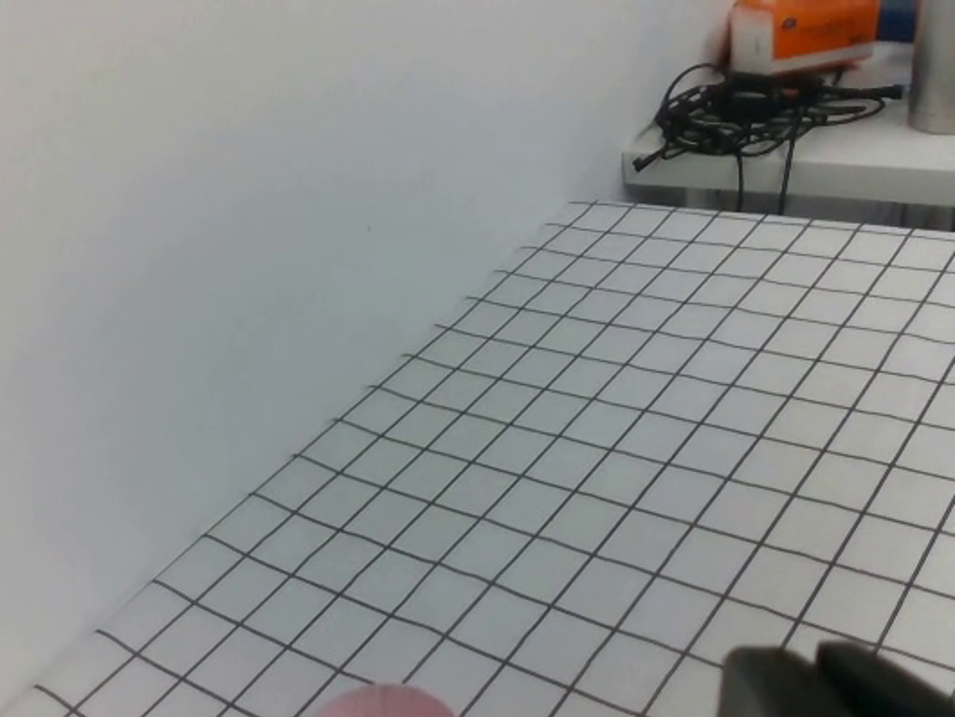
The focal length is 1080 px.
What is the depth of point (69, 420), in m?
0.602
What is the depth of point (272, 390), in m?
0.741
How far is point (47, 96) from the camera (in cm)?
55.0
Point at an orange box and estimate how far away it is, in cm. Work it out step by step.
Location: (802, 27)
Opposite edges: (730, 38), (874, 38)
Span in pixels = 874 - 730 = 144 px
Real span ≈ 13.8 cm
Depth = focal length · real span / span in pixels = 1080 · 13.8 / 144 = 103.5 cm
